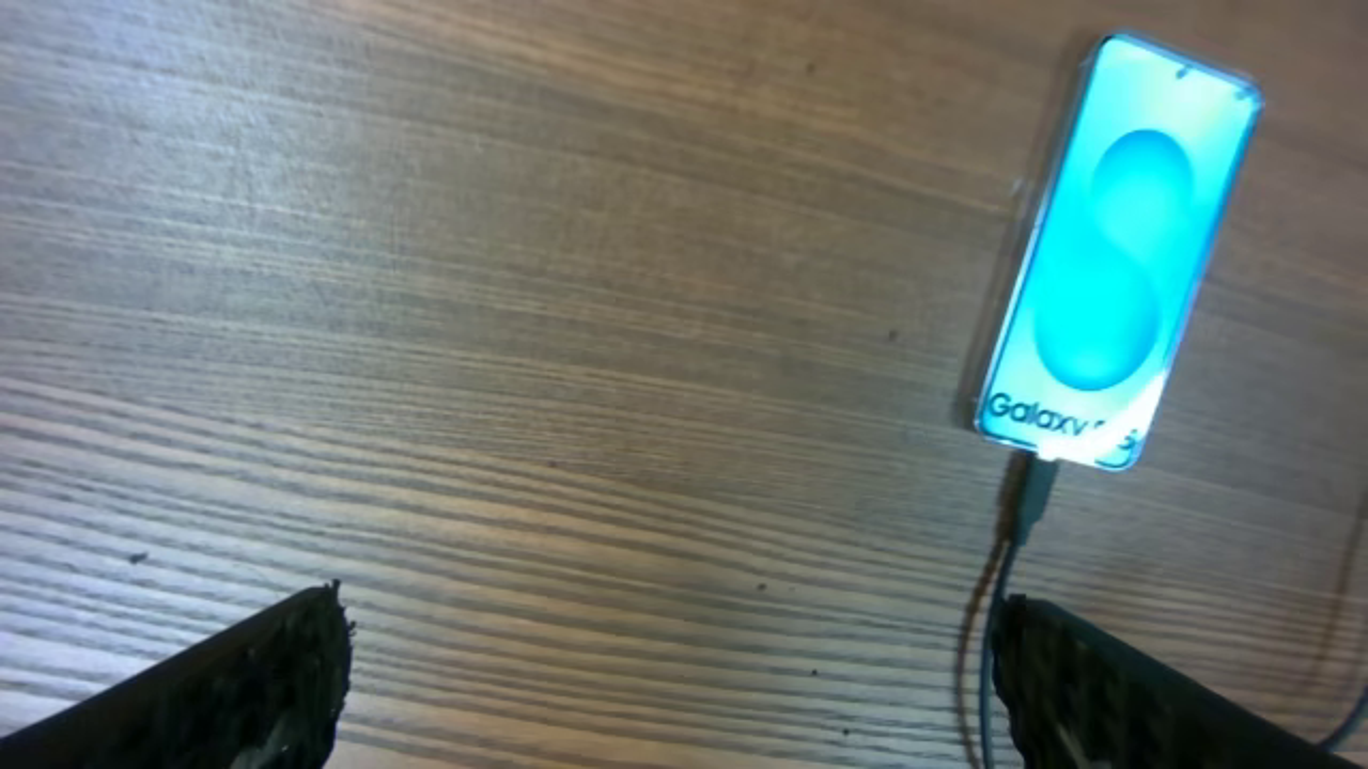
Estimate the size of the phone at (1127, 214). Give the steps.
Real size ≈ 14.8 cm
Opposite edges: (1044, 456), (1182, 56)
Size in pixels = sqrt((1182 - 1044)^2 + (456 - 56)^2) = 423 px
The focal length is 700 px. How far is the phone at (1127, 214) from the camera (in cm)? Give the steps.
Depth = focal length * real size / size in pixels = 700 * 14.8 / 423 = 24.5 cm
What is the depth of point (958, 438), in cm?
25.8
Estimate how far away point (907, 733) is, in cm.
27.6
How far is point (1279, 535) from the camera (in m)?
0.293
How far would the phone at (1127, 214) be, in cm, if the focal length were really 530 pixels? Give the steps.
Depth = focal length * real size / size in pixels = 530 * 14.8 / 423 = 18.5 cm
